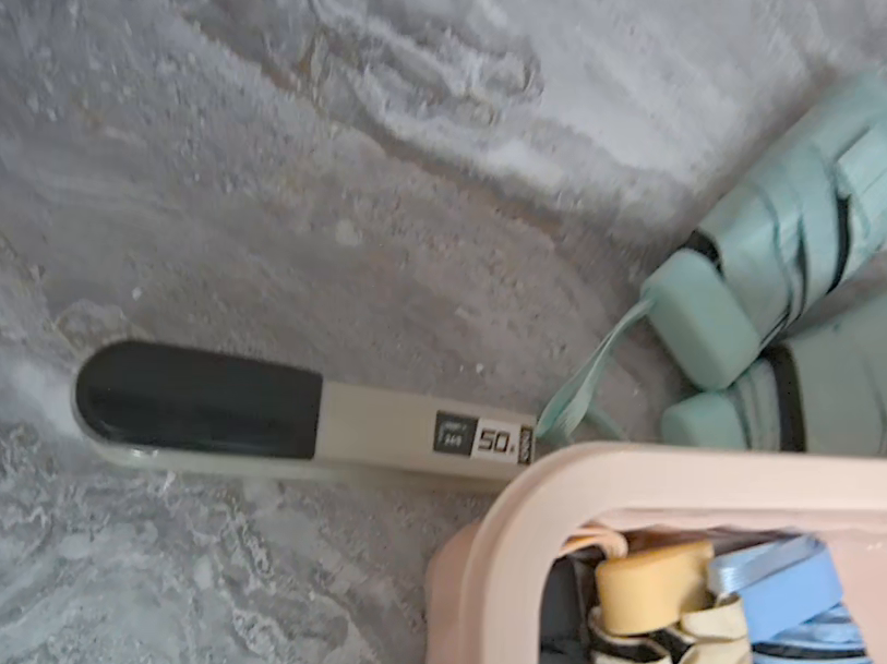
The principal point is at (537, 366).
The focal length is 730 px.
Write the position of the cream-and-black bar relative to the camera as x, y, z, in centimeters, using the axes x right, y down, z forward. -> (-9.5, 0.5, 20.1)
